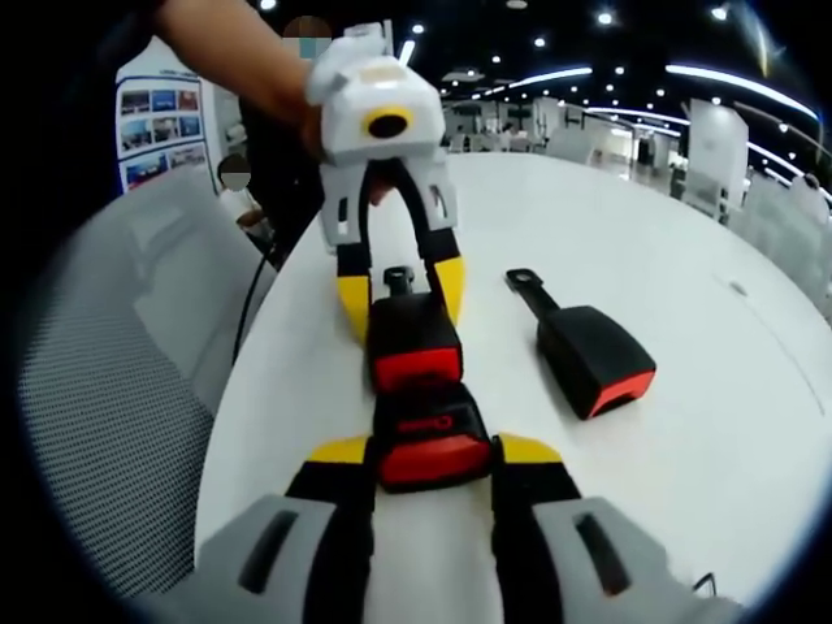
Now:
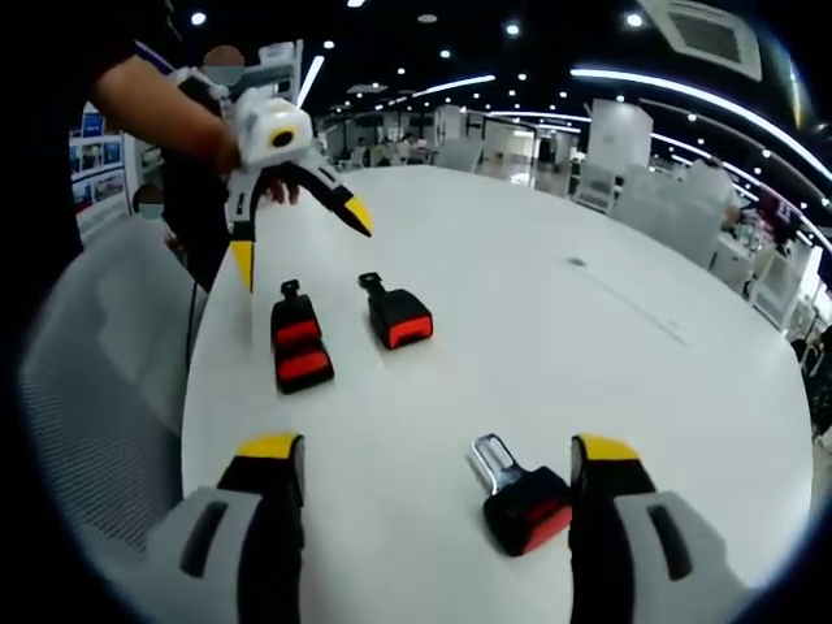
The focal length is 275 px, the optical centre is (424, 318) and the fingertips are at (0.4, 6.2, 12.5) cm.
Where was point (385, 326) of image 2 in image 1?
[591, 383]
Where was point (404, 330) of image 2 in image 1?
[618, 392]
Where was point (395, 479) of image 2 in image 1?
out of view
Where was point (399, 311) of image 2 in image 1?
[610, 359]
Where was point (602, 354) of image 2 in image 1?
out of view
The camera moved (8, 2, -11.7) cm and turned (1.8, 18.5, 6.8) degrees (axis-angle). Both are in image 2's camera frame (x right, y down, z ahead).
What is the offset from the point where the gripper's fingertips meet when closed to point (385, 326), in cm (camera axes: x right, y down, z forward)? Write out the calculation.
In image 1: (591, 383)
Lens distortion: too large to triangulate
Depth by eye ≈ 24.9 cm
Right of the camera = (x − centre x) × depth / focal length = (385 − 424) × 24.9 / 275 = -3.5 cm
Down from the camera = (y − centre y) × depth / focal length = (326 − 318) × 24.9 / 275 = 0.7 cm
Offset = (right, down, depth) − fingertips = (-3.5, 0.7, 24.9) − (0.4, 6.2, 12.5) = (-3.9, -5.5, 12.4) cm
If I closed now, would that point be between the fingertips? no
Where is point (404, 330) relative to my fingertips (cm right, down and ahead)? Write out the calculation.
In image 1: (618, 392)
Lens distortion: too large to triangulate
Depth by eye ≈ 25.2 cm
Right of the camera = (x − centre x) × depth / focal length = (404 − 424) × 25.2 / 275 = -1.8 cm
Down from the camera = (y − centre y) × depth / focal length = (330 − 318) × 25.2 / 275 = 1.1 cm
Offset = (right, down, depth) − fingertips = (-1.8, 1.1, 25.2) − (0.4, 6.2, 12.5) = (-2.2, -5.1, 12.7) cm
If I closed now, would that point be between the fingertips? no
